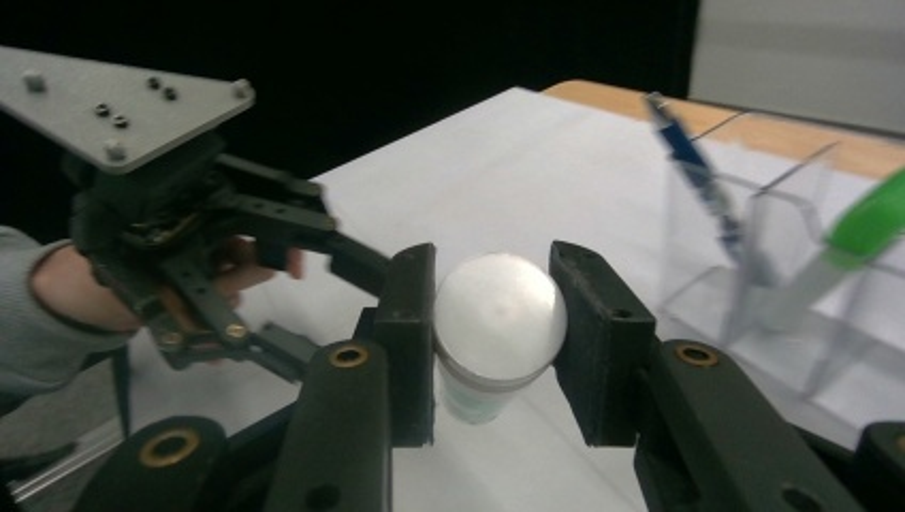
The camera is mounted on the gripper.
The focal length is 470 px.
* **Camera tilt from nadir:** 53°
